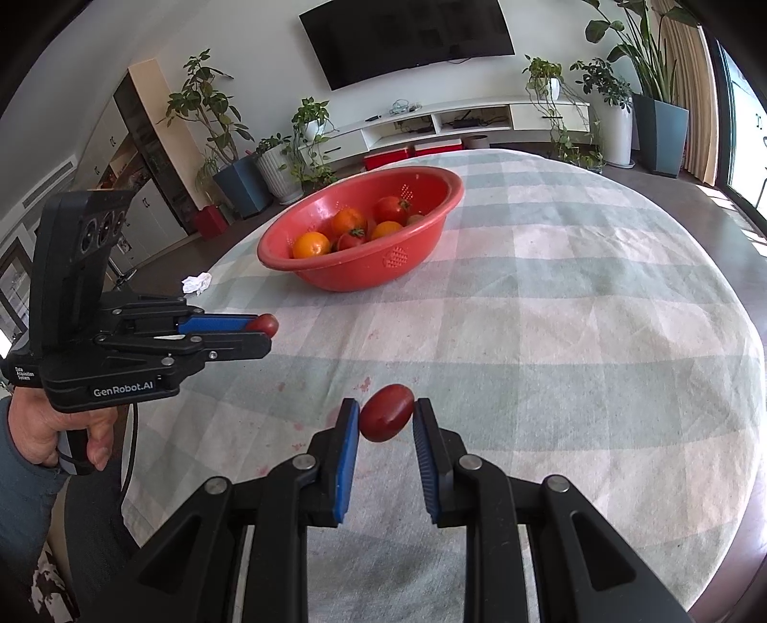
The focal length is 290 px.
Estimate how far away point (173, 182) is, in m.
2.253
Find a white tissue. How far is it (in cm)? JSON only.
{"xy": [198, 284], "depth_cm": 36.2}
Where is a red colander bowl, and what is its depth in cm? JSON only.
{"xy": [432, 191], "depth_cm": 26.8}
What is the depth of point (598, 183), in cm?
27.4
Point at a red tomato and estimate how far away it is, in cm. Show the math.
Pixel: (387, 411)
Edges: (364, 436), (410, 389)
Span in the image = sqrt((410 - 364)**2 + (436 - 389)**2) = 66 px
Actual span ~ 2.8 cm
Depth = focal length * actual span / span in the image = 290 * 2.8 / 66 = 12.3 cm
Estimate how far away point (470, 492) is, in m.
0.071
